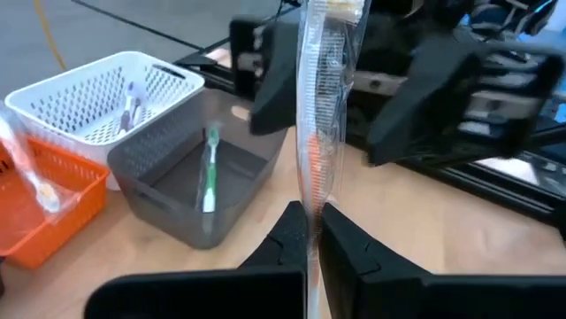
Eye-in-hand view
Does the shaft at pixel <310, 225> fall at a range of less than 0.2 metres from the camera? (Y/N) Y
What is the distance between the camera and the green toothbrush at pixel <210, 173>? 0.384 metres
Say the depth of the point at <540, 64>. 0.134 metres
